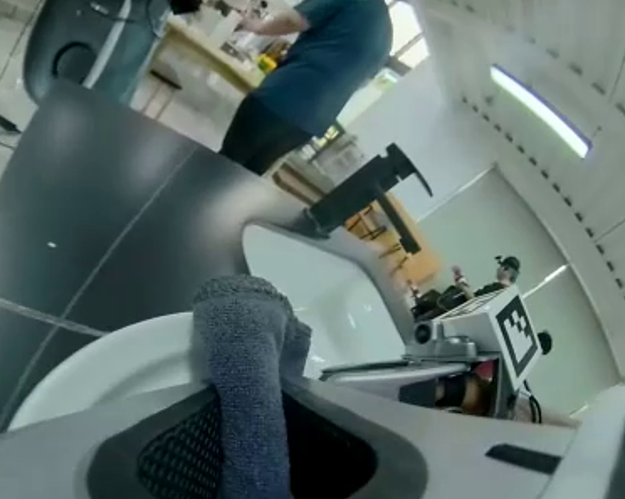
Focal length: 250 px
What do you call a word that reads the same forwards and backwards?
A palindrome
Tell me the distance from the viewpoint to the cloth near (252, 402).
2.9 inches.
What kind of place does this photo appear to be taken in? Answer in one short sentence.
It is a bright indoor room with tables and a lit ceiling.
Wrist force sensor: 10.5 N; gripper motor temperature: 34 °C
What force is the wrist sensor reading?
10.5 N
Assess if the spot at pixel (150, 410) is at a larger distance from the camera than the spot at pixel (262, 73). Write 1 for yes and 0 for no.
0
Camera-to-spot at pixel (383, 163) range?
15.4 inches.
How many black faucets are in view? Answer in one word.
One
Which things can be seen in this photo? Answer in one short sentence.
There is a grey cloth, a white plate, a sink, a black faucet, a person in a blue shirt and a box with a black-and-white marker.
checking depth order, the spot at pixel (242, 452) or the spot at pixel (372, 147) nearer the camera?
The spot at pixel (242, 452).
